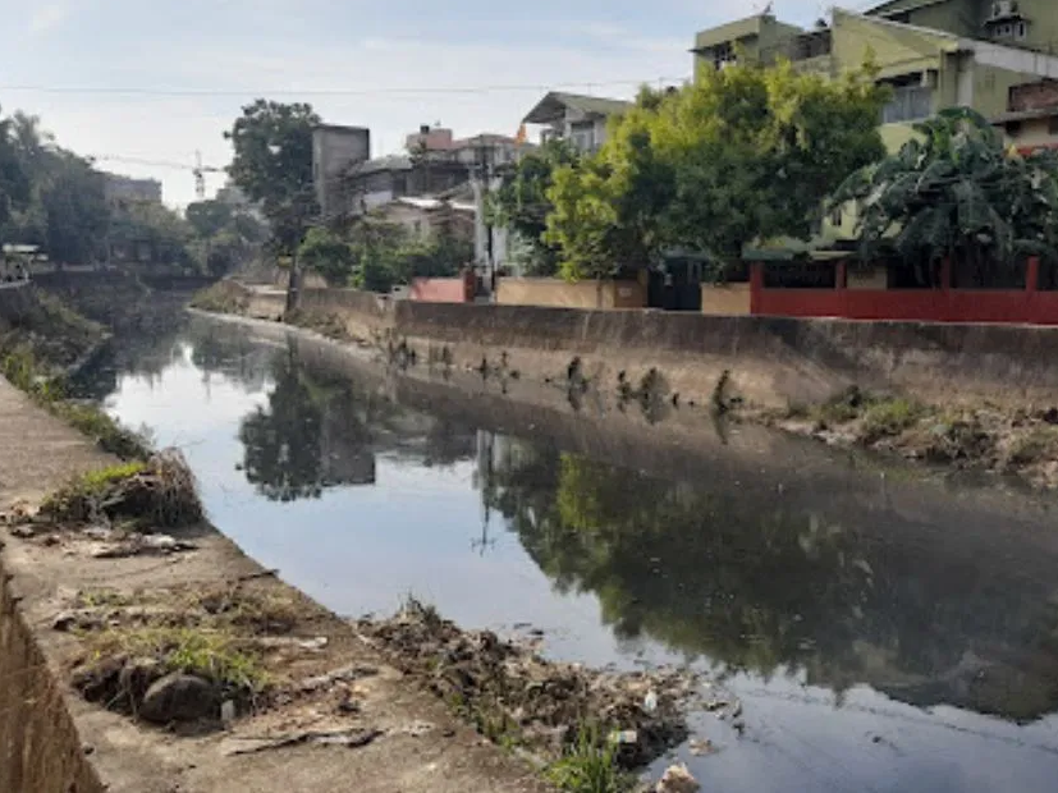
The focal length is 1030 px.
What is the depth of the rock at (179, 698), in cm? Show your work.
Opposite edges: (137, 706), (221, 695)
Actual size ≈ 22.7 cm
Apparent size = sqrt((221 - 137)^2 + (706 - 695)^2) = 85 px
Depth = focal length * actual size / apparent size = 1030 * 22.7 / 85 = 275.1 cm
